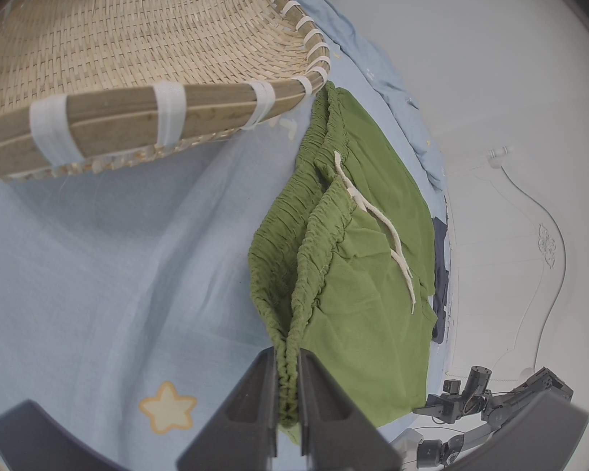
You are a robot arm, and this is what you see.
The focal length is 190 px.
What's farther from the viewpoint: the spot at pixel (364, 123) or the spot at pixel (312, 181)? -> The spot at pixel (364, 123) is the farther one.
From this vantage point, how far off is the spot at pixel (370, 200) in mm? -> It's roughly 195 millimeters from the lens.
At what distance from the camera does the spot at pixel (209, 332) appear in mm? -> 95 millimeters or so.
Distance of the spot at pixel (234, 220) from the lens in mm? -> Roughly 118 millimeters.
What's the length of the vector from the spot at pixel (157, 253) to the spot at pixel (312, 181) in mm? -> My estimate is 125 millimeters.
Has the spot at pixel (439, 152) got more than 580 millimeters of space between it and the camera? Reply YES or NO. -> YES
